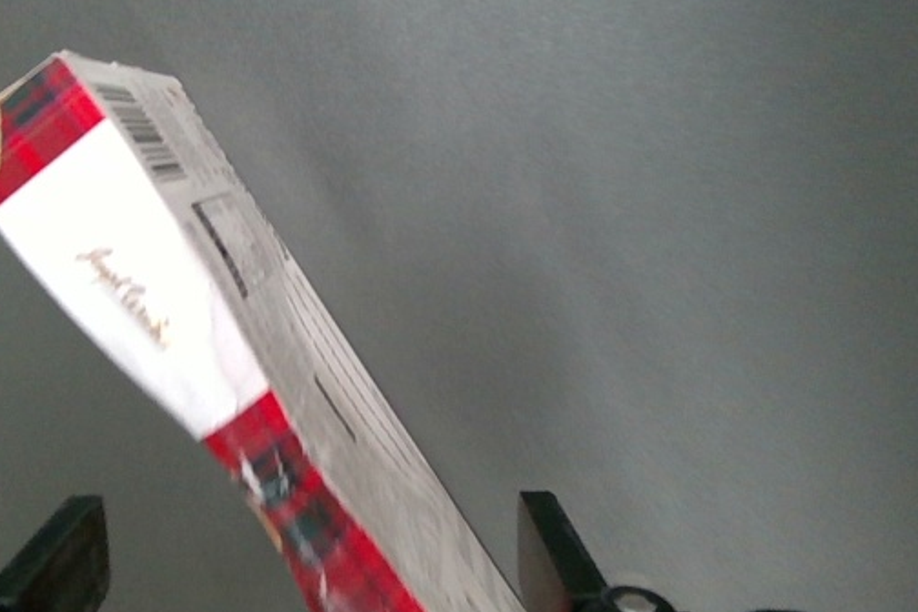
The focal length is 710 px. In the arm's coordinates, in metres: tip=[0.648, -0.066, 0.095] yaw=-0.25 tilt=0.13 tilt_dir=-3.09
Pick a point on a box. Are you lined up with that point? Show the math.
Box: at (91, 164)
Where the gripper would land: (309, 486)
Offset right in the picture ≈ -0.049 m
Offset up in the picture ≈ 0.076 m
Picture right, in the arm's axes = (cos(yaw), sin(yaw)) = (cos(-0.25), sin(-0.25)) = (0.969, -0.247)
Picture up, in the arm's axes = (-sin(yaw), cos(yaw)) = (0.247, 0.969)
Move = offset right × picture right + offset up × picture up = -0.049 × (0.969, -0.247) + 0.076 × (0.247, 0.969) = (-0.029, 0.086) m
Goal = tip + move = (0.648, -0.066) + (-0.029, 0.086) = (0.619, 0.020) m
Length of the move = √((-0.029)² + 0.086²) = 0.091 m
Lined up (within 0.02 m)? 0.091 ≥ 0.02, so no
